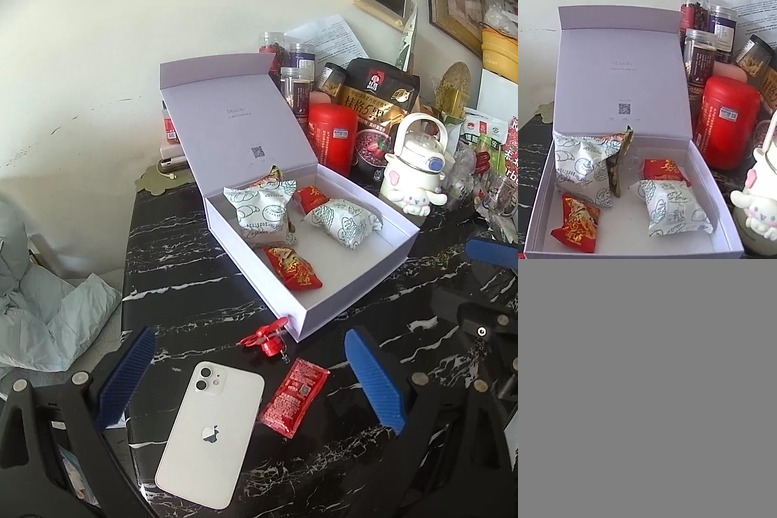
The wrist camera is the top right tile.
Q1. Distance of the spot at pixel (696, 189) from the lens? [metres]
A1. 0.374 metres

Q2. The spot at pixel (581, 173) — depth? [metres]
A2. 0.300 metres

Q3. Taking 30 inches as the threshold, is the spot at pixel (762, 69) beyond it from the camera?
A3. no

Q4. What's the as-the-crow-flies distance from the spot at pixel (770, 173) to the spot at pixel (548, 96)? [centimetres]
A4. 60.7 centimetres

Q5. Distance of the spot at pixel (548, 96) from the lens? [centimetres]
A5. 68.8 centimetres

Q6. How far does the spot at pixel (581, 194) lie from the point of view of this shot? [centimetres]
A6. 30.6 centimetres

